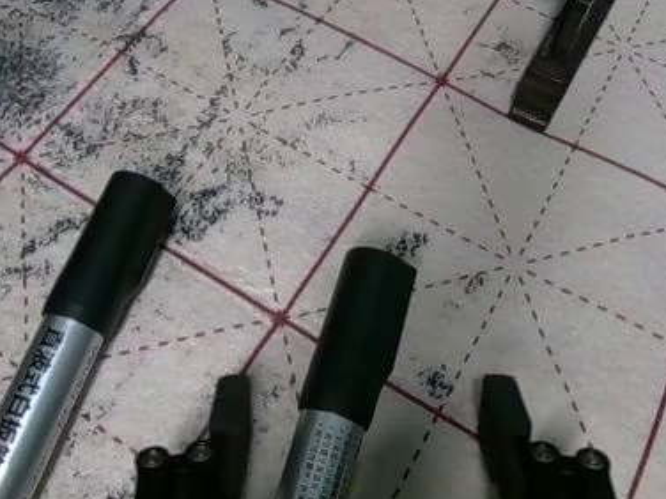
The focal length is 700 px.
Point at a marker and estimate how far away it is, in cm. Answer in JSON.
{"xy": [108, 268], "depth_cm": 18.5}
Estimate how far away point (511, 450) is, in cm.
14.4
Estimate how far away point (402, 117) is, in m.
0.230
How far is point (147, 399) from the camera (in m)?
0.182
